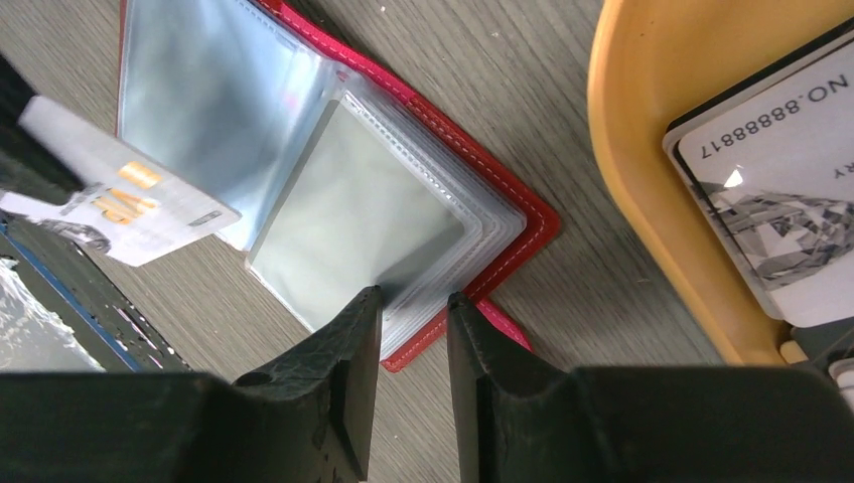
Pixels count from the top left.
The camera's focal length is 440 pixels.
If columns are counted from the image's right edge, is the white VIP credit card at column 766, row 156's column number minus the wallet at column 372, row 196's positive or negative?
Negative.
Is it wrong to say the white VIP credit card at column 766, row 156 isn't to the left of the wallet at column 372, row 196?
No.
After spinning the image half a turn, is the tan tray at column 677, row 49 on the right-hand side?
No.
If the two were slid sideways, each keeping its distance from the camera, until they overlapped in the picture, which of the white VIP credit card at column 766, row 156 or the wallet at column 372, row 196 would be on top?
The white VIP credit card.
